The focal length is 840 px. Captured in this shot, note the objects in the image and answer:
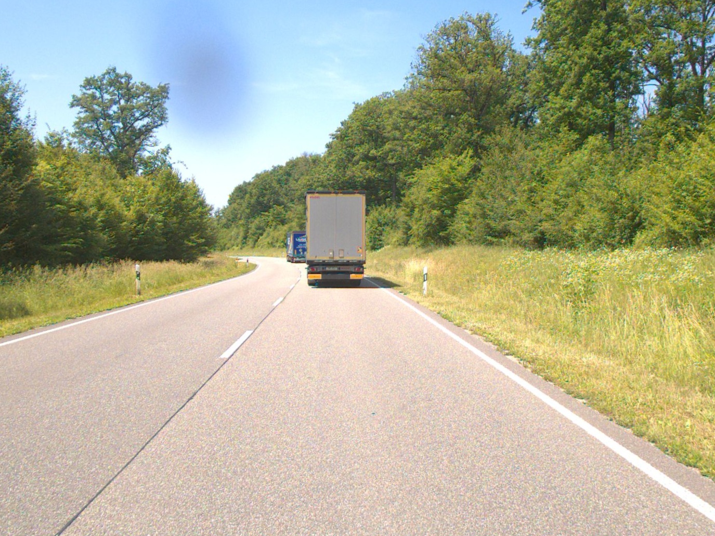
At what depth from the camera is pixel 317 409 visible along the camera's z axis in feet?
26.9

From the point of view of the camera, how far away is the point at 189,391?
9188 mm

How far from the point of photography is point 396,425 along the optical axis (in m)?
7.59

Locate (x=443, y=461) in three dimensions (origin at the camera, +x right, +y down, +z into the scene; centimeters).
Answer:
(64, 136, 622)

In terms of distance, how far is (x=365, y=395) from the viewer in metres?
8.95

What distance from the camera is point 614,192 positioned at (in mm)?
30224

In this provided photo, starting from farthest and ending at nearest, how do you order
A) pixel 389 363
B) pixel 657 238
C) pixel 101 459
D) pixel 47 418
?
1. pixel 657 238
2. pixel 389 363
3. pixel 47 418
4. pixel 101 459

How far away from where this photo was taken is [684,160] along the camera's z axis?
2375 cm

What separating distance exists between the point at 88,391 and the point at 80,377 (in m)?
0.94

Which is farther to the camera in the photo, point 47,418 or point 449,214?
point 449,214

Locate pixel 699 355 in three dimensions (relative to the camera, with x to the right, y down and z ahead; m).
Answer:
(4.72, 1.16, 11.62)

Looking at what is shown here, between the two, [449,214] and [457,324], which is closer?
[457,324]

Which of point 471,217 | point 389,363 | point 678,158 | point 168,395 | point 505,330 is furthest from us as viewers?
point 471,217

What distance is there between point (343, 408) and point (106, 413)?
225 cm

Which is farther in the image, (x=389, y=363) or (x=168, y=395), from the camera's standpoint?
(x=389, y=363)

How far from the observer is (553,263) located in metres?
30.1

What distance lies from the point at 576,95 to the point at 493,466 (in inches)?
2278

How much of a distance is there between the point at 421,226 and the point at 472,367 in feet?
182

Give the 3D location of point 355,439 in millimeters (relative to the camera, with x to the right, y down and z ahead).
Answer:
(-16, 1345, 6930)

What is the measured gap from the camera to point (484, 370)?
11.1 metres

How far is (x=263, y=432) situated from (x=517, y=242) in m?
37.6

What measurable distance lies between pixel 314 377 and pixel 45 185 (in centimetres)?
3074

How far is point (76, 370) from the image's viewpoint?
1077cm
